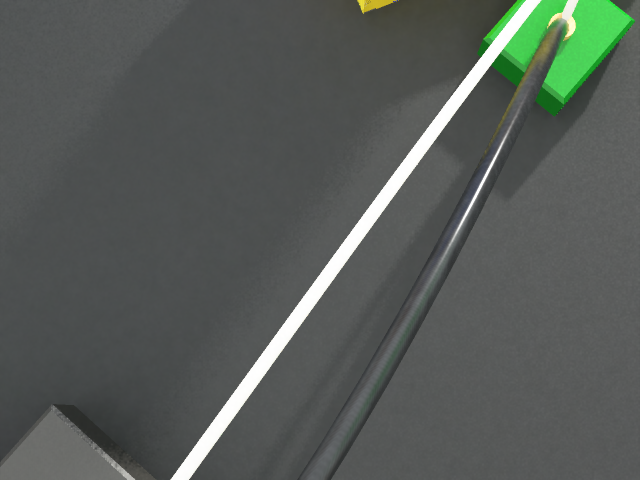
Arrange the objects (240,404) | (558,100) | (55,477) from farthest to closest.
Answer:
(558,100), (55,477), (240,404)

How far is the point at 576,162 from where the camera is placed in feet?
1.782

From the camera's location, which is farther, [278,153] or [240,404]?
[278,153]

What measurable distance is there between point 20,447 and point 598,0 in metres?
0.349

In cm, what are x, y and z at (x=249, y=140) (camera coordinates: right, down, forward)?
(-3.6, -5.1, 54.6)

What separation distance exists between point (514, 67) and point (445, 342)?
141 mm

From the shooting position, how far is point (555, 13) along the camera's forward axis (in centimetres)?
53.0

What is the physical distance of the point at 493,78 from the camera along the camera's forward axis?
551mm

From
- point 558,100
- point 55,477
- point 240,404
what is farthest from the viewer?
point 558,100

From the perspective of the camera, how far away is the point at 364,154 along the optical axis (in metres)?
0.544

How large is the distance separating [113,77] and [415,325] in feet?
0.869

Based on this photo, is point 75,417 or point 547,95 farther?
point 547,95

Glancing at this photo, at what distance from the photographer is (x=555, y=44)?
0.470 metres

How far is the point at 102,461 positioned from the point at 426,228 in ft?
0.635

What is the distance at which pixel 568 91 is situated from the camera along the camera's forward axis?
20.59 inches

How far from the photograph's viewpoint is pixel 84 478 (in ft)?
1.549

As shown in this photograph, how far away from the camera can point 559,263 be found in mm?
535

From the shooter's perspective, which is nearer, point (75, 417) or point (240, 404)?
point (240, 404)

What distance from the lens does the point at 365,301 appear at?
532 millimetres

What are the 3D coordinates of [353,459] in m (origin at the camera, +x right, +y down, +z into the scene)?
(0.016, 0.107, 0.519)

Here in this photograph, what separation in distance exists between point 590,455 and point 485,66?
0.218 m

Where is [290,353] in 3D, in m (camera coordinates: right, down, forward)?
(-0.015, 0.056, 0.528)

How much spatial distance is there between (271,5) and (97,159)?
0.121m
